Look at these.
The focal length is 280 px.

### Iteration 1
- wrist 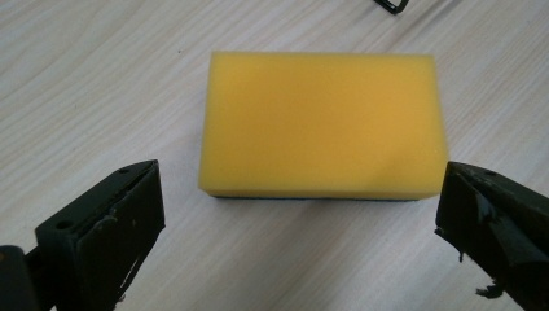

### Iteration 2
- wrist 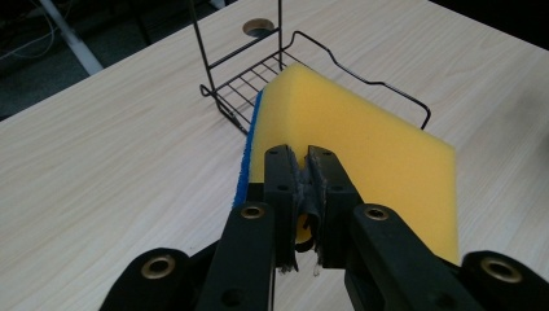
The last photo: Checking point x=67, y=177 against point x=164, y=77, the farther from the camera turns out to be point x=164, y=77.
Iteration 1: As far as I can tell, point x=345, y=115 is 13.2 cm from the camera.
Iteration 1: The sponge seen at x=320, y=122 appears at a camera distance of 13.1 cm.
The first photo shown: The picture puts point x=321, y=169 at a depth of 12.5 cm.
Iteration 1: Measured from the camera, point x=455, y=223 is 8.2 cm away.
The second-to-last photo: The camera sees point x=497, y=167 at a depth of 15.6 cm.
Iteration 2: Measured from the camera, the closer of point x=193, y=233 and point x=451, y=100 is point x=193, y=233.
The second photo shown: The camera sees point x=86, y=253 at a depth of 26.1 cm.
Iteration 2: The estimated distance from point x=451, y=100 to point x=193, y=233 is 34.1 cm.
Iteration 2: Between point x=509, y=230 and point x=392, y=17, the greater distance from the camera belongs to point x=392, y=17.
